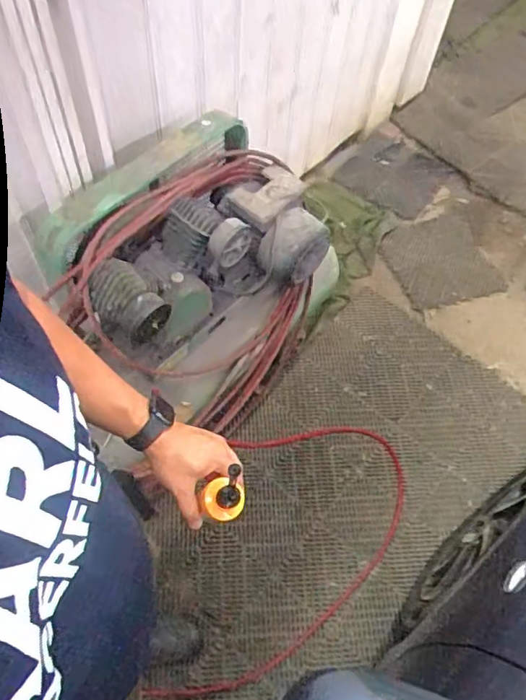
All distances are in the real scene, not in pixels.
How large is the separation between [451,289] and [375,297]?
0.295 metres

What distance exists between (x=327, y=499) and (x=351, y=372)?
1.476 ft

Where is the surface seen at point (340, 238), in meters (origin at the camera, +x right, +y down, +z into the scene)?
(0.310, -0.446, 2.175)

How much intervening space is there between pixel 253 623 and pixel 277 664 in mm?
115

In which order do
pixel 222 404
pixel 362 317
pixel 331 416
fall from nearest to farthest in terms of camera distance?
pixel 222 404 < pixel 331 416 < pixel 362 317

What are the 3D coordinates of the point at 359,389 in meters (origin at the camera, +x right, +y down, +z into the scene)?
(0.326, 0.133, 1.842)

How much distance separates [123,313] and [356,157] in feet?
5.624

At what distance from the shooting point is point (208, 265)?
4.012ft

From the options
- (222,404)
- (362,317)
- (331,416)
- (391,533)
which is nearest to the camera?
(222,404)

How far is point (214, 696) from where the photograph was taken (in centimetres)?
135.8

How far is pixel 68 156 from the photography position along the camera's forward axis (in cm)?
111.4

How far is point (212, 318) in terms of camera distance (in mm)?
1401

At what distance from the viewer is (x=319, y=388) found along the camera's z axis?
184.2cm

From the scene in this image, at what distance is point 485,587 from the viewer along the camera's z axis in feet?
4.031

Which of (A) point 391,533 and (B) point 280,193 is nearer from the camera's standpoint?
(B) point 280,193

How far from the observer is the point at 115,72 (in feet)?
4.179

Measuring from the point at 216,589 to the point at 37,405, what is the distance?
133.9 centimetres

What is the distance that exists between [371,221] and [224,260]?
1.167 m

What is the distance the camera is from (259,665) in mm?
1399

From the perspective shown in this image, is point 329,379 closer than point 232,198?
No

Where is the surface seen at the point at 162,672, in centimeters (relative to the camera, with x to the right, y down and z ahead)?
(-25.5, 81.7, 137.6)

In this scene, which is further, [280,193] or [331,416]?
[331,416]

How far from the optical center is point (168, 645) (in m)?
1.410
